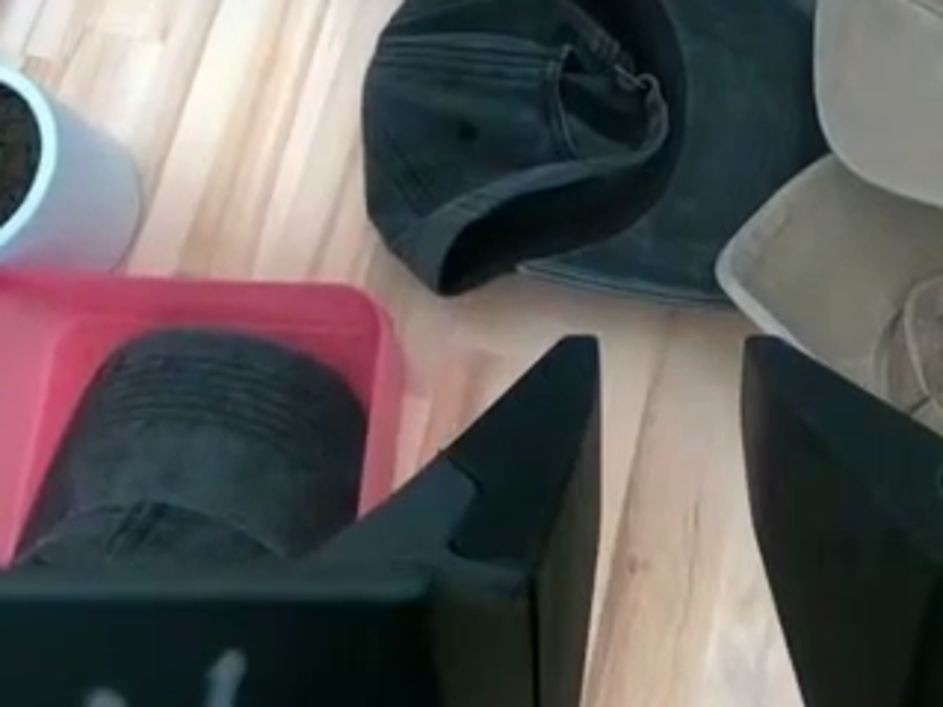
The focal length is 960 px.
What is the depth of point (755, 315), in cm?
37.6
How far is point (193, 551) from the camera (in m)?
0.306
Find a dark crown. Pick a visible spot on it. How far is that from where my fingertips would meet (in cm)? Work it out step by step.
Where the fingertips would meet: pixel (675, 386), depth ≈ 11.0 cm
Dark crown: pixel (196, 439), depth ≈ 33.7 cm
Ahead = object depth - fingertip depth = 33.7 - 11.0 = 22.7 cm
Right of the fingertips ≈ -14.8 cm
Down from the fingertips ≈ 5.9 cm
Total distance = √(ahead² + right² + down²) = √(22.7² + (-14.8)² + 5.9²) = 27.7 cm
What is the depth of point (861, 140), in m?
0.402
